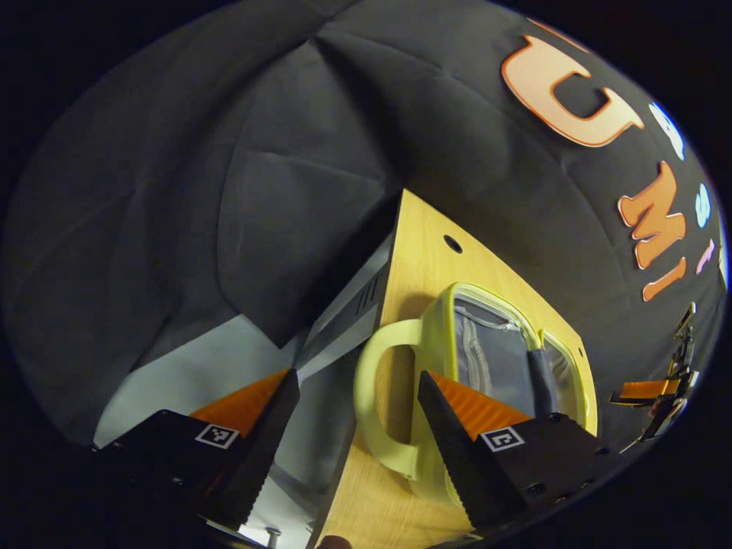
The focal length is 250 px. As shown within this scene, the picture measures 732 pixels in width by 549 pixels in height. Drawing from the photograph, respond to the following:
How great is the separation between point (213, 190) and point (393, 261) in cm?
40.8

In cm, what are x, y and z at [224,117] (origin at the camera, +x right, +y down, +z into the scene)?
(-25.0, -32.3, 29.3)

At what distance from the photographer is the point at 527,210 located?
1.692 ft

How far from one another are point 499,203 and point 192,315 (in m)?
1.011

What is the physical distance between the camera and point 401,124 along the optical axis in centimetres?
43.7

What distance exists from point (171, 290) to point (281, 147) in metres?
0.525

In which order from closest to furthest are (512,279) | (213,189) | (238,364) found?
(213,189)
(512,279)
(238,364)

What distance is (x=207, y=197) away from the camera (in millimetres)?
422

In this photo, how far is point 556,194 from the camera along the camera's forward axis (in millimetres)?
438

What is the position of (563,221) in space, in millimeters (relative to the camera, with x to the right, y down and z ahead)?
(537, -166, 486)

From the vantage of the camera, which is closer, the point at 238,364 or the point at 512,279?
the point at 512,279

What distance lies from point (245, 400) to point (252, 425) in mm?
25

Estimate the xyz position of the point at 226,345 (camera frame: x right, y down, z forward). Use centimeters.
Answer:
(-57.5, 32.8, 84.8)

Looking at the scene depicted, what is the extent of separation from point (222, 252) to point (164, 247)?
0.167 m

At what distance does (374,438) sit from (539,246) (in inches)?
28.16

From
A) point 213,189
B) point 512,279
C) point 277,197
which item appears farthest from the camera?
point 512,279

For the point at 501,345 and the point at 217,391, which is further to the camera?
the point at 217,391

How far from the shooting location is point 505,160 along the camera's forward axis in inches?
16.96

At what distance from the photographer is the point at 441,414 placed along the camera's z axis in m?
0.099

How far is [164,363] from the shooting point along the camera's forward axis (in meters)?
0.653

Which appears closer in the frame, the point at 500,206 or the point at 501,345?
the point at 501,345

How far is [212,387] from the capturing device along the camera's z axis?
70.9 cm

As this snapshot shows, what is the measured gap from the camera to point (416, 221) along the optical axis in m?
0.531
